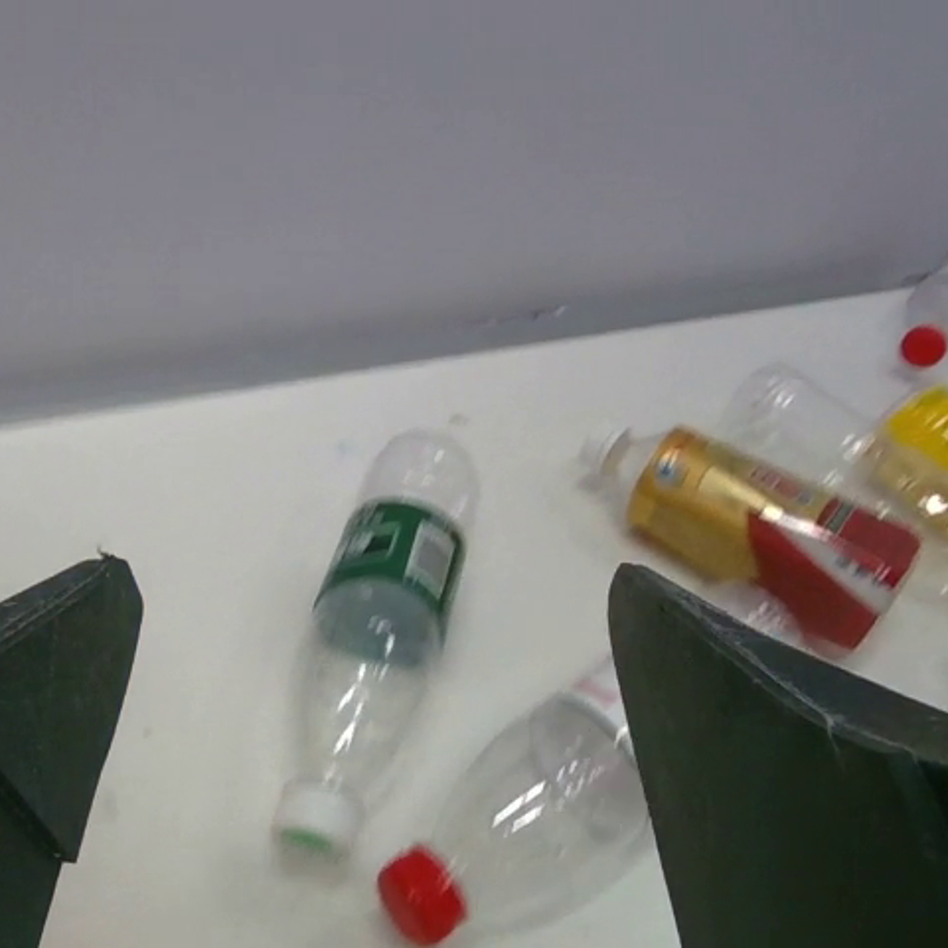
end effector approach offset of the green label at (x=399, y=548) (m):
0.146
